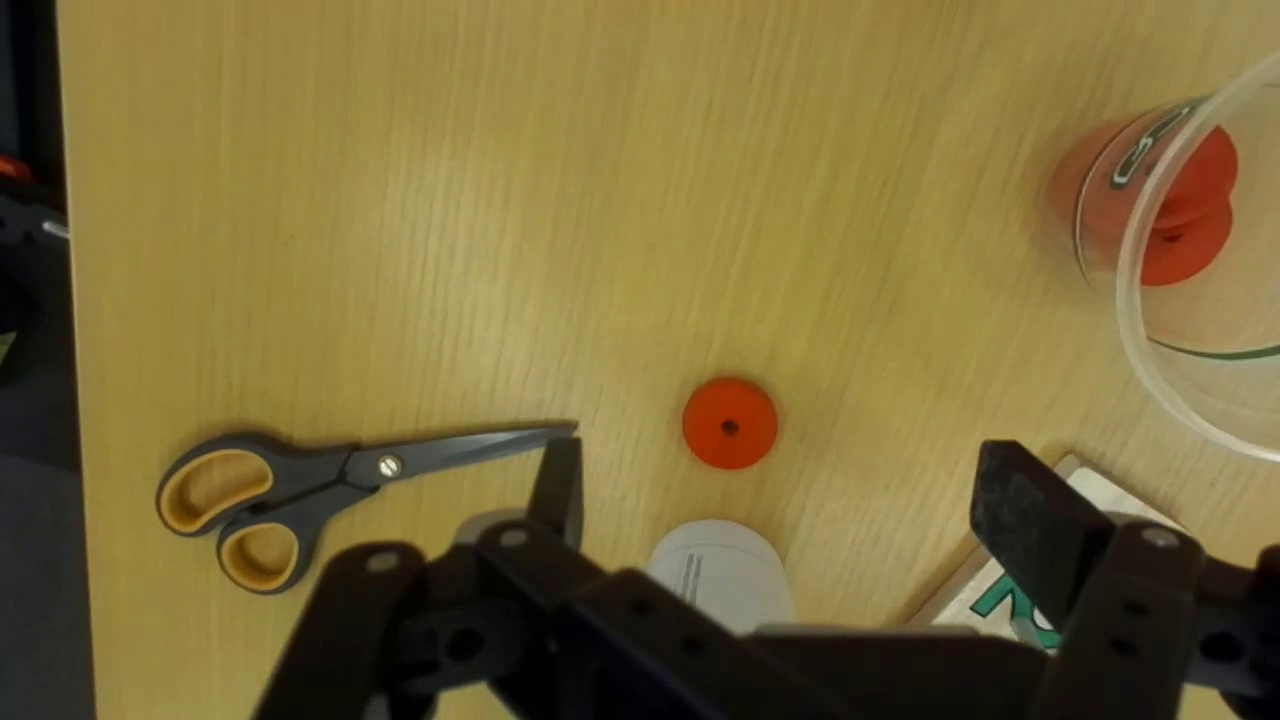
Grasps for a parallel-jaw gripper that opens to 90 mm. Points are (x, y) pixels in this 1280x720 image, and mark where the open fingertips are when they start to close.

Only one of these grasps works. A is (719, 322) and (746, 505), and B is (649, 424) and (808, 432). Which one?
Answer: B

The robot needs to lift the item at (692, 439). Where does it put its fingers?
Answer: [[657, 414], [801, 421]]

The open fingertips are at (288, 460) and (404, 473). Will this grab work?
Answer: No

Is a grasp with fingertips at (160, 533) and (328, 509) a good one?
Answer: No

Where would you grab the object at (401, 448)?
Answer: [[305, 418], [383, 513]]

